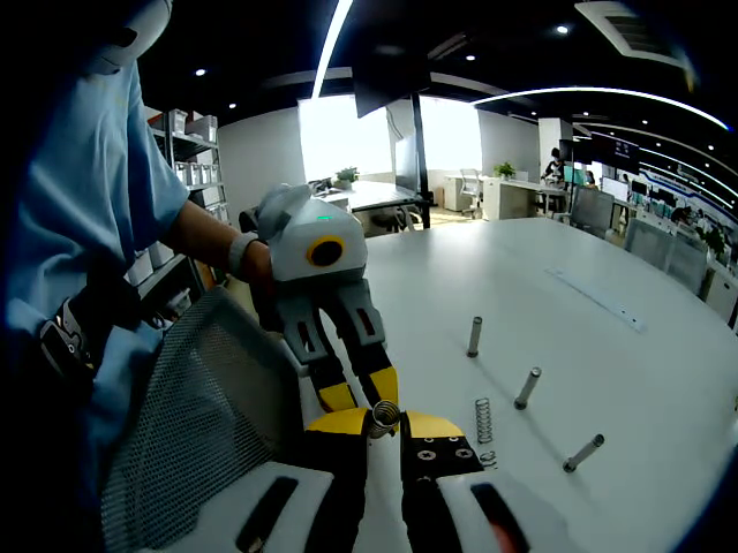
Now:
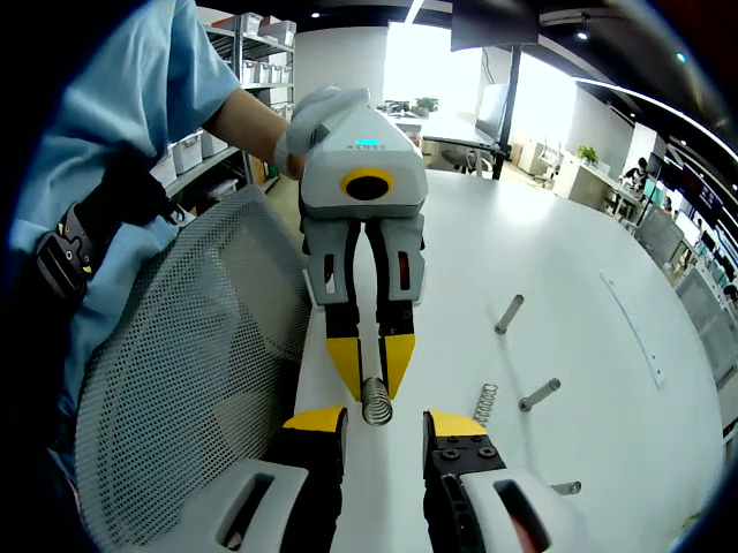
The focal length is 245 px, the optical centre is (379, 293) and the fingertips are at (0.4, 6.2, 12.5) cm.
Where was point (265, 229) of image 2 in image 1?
[238, 327]
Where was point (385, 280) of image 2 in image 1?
[353, 331]
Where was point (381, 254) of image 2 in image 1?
[342, 314]
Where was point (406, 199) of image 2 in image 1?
[356, 263]
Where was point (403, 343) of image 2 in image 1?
[386, 376]
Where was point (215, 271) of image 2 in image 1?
[202, 371]
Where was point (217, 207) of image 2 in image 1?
[191, 310]
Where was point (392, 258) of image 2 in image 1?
[353, 314]
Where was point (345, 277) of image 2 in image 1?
[319, 335]
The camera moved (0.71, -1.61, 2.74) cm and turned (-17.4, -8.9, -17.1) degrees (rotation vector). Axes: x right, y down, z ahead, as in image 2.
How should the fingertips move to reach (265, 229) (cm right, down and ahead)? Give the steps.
Same point in image 1: (238, 327)
Lens distortion: too large to triangulate
Depth by eye ≈ 27.0 cm
Right of the camera ≈ -13.9 cm
Down from the camera ≈ -7.8 cm
Offset = (right, down, depth) - fingertips = (-13.9, -7.8, 27.0) - (0.4, 6.2, 12.5) = (-14.3, -14.0, 14.5) cm
Between the fingers? no
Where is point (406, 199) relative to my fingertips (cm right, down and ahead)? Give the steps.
Same point in image 1: (356, 263)
Lens distortion: too large to triangulate
Depth by eye ≈ 13.2 cm
Right of the camera ≈ 1.6 cm
Down from the camera ≈ -5.4 cm
Offset = (right, down, depth) - fingertips = (1.6, -5.4, 13.2) - (0.4, 6.2, 12.5) = (1.2, -11.6, 0.7) cm
Between the fingers? no
